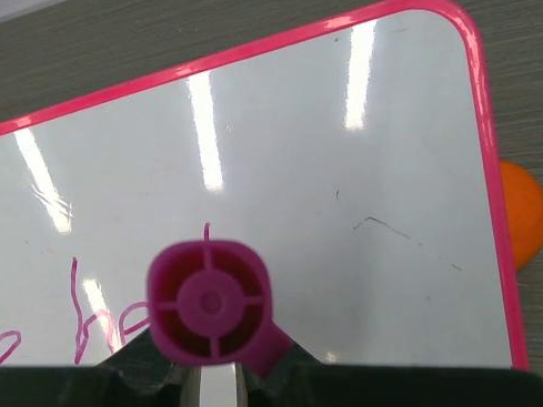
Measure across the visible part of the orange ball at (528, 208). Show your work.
Actual size ≈ 4.9 cm
Opposite edges: (523, 168), (535, 255)
Size in pixels = √((535 − 523)² + (255 − 168)²) = 88 px
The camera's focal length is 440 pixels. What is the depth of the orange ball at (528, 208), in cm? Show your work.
Depth = focal length × actual size / size in pixels = 440 × 4.9 / 88 = 24.5 cm
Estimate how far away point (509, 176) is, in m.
0.234
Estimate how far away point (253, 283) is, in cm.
6.8
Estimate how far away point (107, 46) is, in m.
0.508
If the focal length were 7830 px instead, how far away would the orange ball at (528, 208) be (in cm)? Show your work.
Depth = focal length × actual size / size in pixels = 7830 × 4.9 / 88 = 436.0 cm
